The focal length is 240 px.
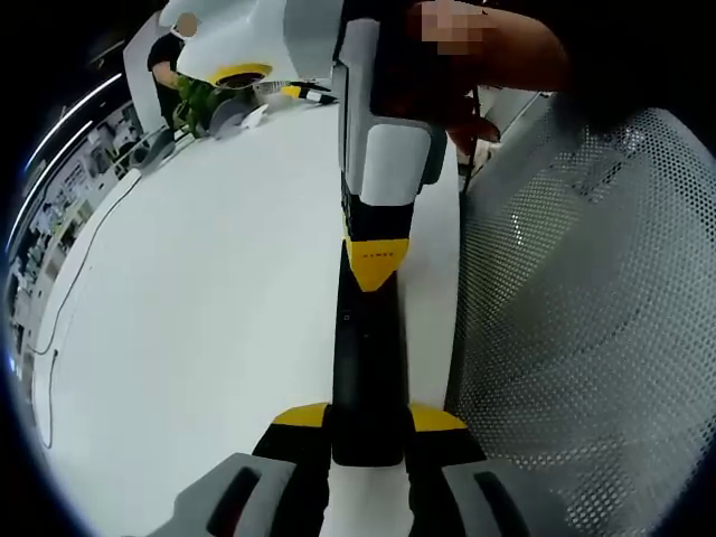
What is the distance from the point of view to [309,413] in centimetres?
8.4

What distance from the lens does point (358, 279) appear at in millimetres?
120

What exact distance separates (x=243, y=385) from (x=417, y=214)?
0.633 feet

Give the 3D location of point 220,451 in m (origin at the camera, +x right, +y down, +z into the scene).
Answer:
(-0.096, 0.108, 0.102)

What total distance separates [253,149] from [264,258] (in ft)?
0.848

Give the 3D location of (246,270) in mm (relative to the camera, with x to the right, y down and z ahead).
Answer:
(-100, -12, 174)

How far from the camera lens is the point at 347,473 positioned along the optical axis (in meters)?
0.101

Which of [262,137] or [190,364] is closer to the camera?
[190,364]

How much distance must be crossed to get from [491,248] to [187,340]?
0.804 feet

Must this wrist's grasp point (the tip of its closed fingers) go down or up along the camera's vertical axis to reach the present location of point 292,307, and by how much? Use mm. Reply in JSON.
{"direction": "up", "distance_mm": 35}

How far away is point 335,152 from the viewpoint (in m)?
0.270

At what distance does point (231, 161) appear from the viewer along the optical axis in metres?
0.290

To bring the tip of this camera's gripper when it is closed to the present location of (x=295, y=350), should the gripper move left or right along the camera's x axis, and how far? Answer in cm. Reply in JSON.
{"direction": "left", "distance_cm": 4.4}

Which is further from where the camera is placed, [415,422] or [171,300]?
[171,300]

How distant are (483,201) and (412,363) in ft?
0.485

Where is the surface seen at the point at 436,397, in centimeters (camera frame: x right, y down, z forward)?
(4.0, 6.6, 12.4)

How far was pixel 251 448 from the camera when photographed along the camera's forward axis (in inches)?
4.17

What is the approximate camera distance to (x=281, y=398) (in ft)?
0.408

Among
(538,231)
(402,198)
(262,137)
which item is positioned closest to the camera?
(402,198)

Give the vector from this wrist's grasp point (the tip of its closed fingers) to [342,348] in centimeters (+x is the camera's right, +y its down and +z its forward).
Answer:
(-1.3, -1.4, 0.9)

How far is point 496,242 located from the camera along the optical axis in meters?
0.156

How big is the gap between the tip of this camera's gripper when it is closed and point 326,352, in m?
0.030

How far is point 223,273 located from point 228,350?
0.070 metres

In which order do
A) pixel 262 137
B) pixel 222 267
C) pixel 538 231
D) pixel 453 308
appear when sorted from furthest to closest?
1. pixel 262 137
2. pixel 222 267
3. pixel 453 308
4. pixel 538 231

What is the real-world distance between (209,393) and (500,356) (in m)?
0.191

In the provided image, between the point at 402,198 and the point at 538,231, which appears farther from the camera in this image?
the point at 538,231

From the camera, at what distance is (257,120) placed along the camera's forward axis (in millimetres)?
379
